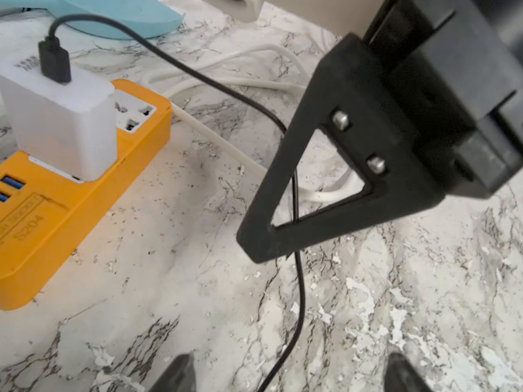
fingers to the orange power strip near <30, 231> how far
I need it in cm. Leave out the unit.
15.4
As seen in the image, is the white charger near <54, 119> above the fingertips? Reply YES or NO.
YES
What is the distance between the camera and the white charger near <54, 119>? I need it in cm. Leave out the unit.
17.0
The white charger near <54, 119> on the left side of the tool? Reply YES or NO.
YES
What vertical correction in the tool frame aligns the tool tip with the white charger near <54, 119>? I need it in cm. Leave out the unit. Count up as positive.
3.7
